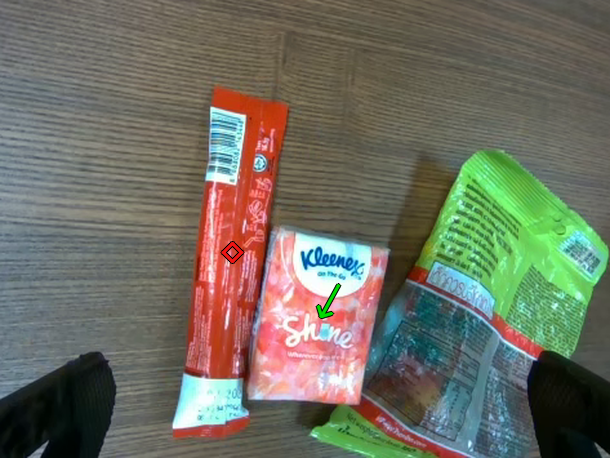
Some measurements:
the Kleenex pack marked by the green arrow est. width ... 0.052 metres
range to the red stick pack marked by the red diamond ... 0.183 metres
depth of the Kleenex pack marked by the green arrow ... 0.181 metres
